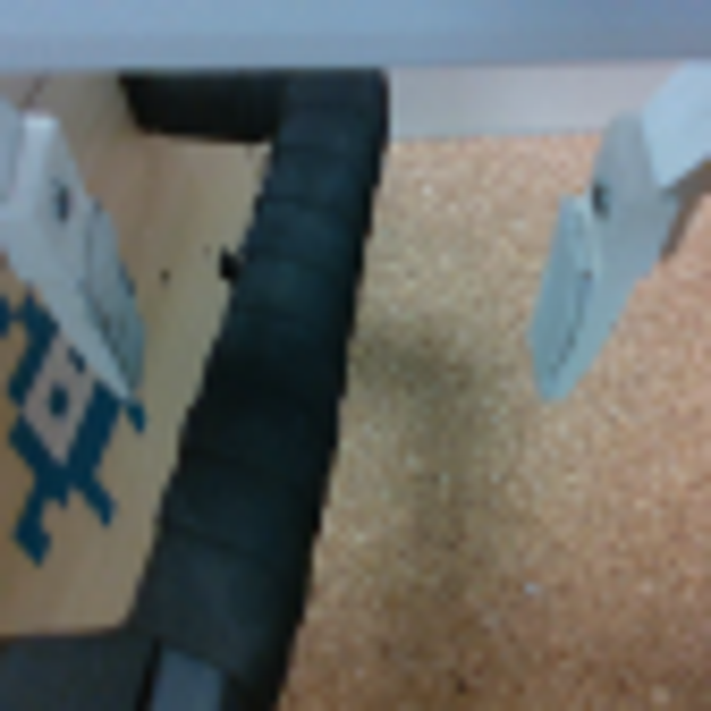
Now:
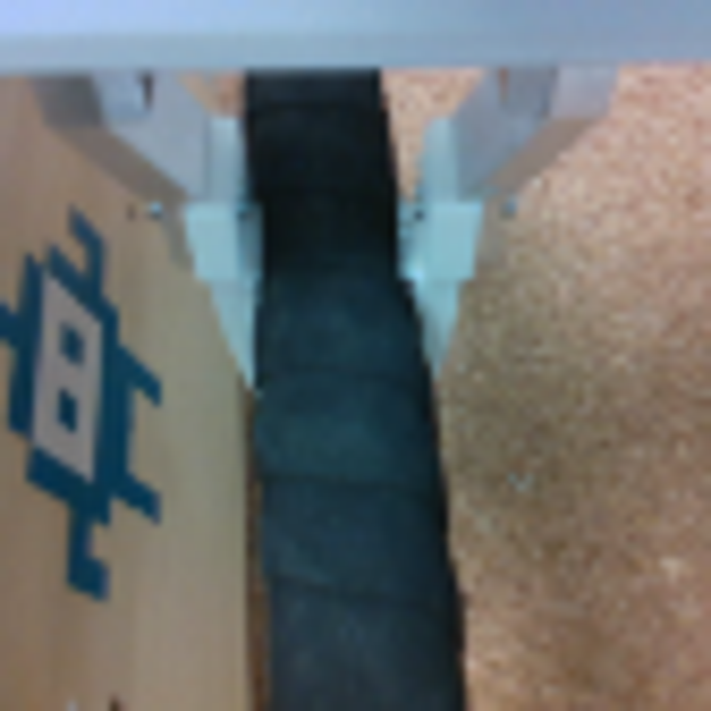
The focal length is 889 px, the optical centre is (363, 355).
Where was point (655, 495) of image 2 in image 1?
[653, 638]
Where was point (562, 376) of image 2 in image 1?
[586, 514]
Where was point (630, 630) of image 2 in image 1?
out of view
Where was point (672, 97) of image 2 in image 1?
out of view
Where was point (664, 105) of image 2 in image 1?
out of view
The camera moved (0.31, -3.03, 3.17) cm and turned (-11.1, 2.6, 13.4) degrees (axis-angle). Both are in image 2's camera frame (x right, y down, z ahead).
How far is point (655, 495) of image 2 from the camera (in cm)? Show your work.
In image 1: (653, 638)
Lens distortion: small
Corrected for the turn = (653, 638) rotated by (11.1, -2.6, -13.4) degrees = (635, 390)
Disparity in y = 390 - 495 = -105 px
Pixels from centre = 390 - 355 = 35 px
Depth = (focal length · move down - pixels from centre · move ahead) / disparity = (889 · (-3.03) - 35 · 3.17) / (-105) = (-2693.67 - 110.95) / (-105) = -2804.62 / (-105) = 26.7 cm
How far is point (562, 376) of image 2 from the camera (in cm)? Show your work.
In image 1: (586, 514)
Lens distortion: small
Corrected for the turn = (586, 514) rotated by (11.1, -2.6, -13.4) degrees = (552, 291)
Disparity in y = 291 - 376 = -85 px
Pixels from centre = 291 - 355 = -64 px
Depth = (focal length · move down - pixels from centre · move ahead) / disparity = (889 · (-3.03) - (-64) · 3.17) / (-85) = (-2693.67 - (-202.88)) / (-85) = -2490.79 / (-85) = 29.3 cm
